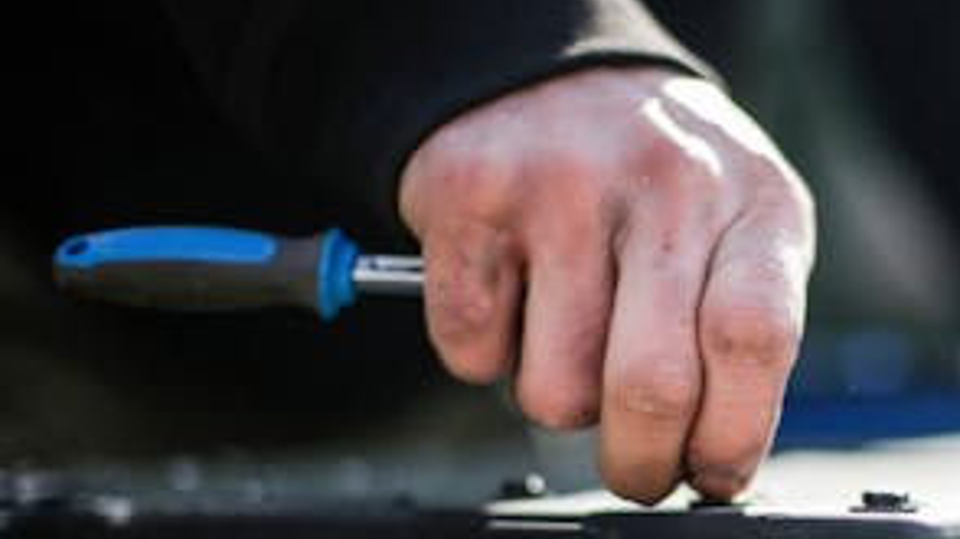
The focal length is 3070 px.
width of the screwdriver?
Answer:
27 mm
